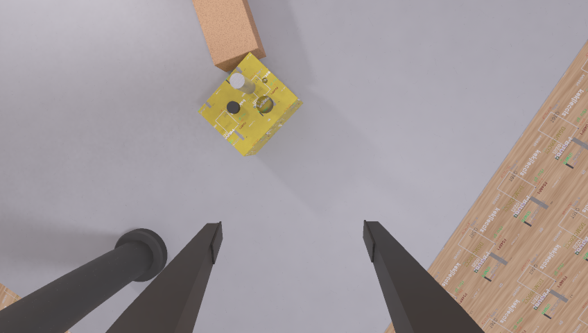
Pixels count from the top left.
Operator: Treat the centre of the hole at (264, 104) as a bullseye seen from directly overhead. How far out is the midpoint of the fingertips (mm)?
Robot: 127 millimetres.
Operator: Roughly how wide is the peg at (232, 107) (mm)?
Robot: 18 millimetres.
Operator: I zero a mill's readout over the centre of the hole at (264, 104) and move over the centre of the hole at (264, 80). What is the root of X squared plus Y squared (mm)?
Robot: 34 millimetres.
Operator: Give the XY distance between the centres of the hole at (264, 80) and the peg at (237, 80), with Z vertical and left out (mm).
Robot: 25 millimetres.
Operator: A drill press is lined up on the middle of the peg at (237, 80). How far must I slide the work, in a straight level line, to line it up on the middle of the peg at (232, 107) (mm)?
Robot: 36 millimetres.
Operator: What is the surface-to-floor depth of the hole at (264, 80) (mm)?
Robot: 10 millimetres.
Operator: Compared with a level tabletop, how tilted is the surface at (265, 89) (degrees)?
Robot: 0°.
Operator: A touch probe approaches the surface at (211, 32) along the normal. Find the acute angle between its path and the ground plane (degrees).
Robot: 90°.
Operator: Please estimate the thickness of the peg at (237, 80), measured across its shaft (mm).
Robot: 20 millimetres.
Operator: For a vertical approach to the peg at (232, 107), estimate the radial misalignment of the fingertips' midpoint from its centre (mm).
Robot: 160 millimetres.
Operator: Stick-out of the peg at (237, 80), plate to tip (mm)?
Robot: 60 millimetres.
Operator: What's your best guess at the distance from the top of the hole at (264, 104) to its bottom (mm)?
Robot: 26 millimetres.
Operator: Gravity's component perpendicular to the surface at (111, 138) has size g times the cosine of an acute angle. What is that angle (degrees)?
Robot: 0°.
